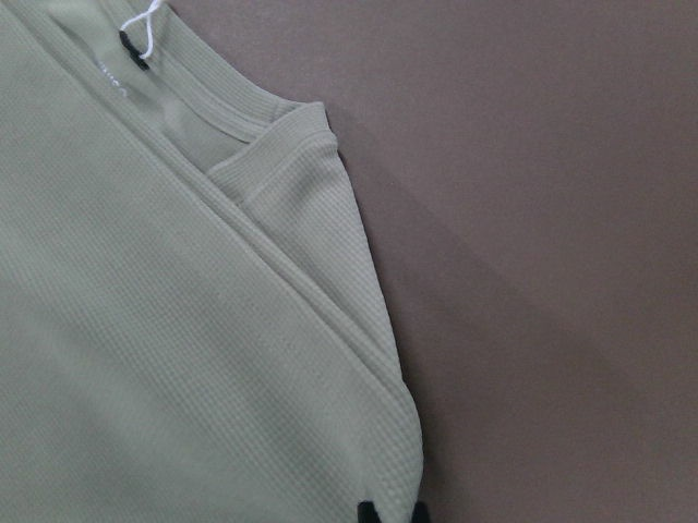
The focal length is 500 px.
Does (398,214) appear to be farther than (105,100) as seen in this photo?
No

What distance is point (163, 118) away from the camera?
0.750 ft

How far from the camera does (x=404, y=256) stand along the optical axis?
20.7 cm

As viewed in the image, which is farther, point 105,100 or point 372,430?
point 105,100

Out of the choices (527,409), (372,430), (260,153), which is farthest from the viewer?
(260,153)

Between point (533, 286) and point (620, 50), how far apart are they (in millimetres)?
107

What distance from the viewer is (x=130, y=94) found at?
0.766 ft

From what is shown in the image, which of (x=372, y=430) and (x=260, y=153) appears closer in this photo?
(x=372, y=430)

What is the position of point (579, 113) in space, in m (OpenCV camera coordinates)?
(0.095, -0.060, 0.208)

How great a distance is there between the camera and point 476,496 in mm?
190

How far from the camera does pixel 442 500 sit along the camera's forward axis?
0.628ft

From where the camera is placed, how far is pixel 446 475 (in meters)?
0.193

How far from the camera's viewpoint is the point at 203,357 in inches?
7.85

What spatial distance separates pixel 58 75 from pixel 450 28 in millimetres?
184

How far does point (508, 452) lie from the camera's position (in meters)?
0.191

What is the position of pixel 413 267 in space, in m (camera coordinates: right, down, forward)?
(0.026, 0.003, 0.206)

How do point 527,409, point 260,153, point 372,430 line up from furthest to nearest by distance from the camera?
point 260,153 > point 527,409 > point 372,430

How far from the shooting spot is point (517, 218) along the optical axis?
20.4 centimetres

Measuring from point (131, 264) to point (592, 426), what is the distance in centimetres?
19.6

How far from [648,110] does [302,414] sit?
0.602 ft

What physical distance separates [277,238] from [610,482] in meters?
0.158

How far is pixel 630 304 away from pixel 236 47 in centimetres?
20.1

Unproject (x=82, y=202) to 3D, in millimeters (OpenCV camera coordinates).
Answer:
(-120, -26, 226)
